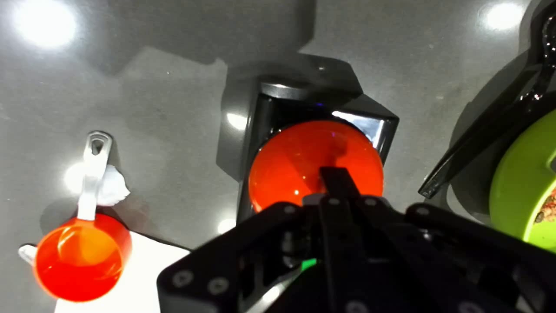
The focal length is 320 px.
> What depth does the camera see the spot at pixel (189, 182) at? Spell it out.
Three hundred eight millimetres
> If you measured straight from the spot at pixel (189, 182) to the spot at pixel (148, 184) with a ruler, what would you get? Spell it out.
Thirty-nine millimetres
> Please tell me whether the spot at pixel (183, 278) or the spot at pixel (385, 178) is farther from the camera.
The spot at pixel (385, 178)
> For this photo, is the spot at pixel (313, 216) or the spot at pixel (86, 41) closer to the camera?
The spot at pixel (313, 216)
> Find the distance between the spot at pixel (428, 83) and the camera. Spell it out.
Two hundred seventy-nine millimetres
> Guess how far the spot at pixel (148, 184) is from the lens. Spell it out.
Three hundred eight millimetres
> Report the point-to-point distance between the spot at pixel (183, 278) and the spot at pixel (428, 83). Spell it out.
Two hundred sixty-seven millimetres
